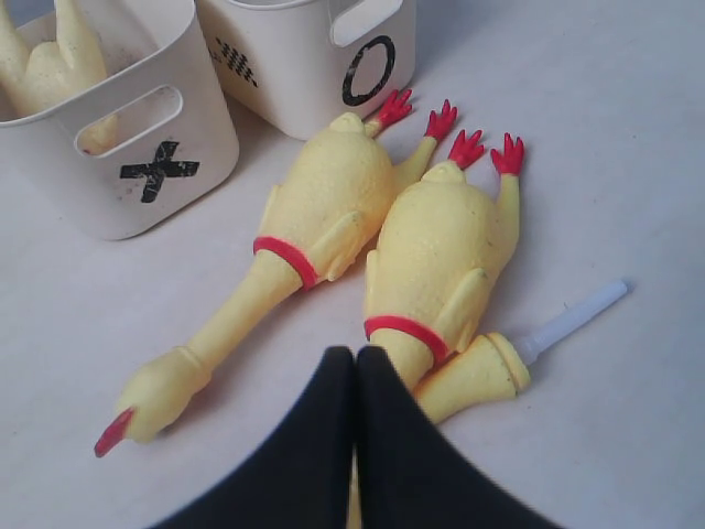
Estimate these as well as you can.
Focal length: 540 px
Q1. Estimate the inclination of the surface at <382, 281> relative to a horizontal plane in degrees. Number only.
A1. 38

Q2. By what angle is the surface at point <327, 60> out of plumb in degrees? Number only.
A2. 9

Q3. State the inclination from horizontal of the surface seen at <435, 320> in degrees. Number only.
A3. 27

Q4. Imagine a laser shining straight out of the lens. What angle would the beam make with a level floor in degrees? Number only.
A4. 55

